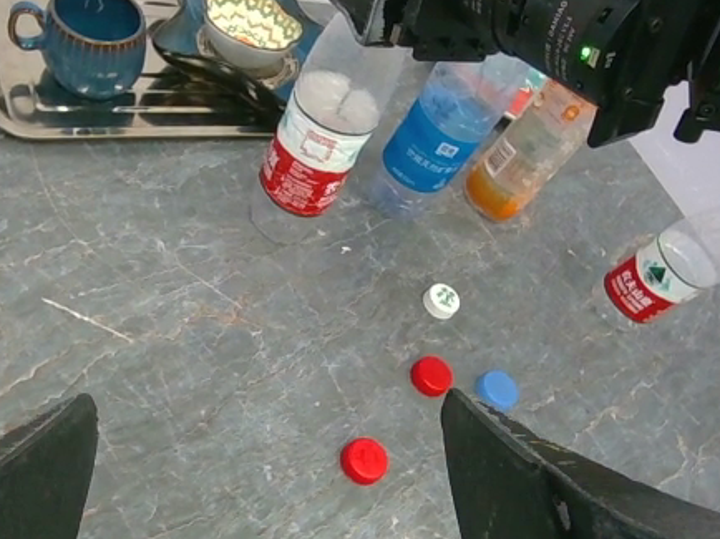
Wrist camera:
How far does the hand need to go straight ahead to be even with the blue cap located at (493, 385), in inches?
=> About 8.5 inches.
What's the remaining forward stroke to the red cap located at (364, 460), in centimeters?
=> 13.5 centimeters.
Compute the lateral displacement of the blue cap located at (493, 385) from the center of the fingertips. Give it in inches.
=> Just about 7.0 inches right.
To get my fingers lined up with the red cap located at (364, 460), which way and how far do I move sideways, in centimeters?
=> Approximately 6.2 centimeters right.
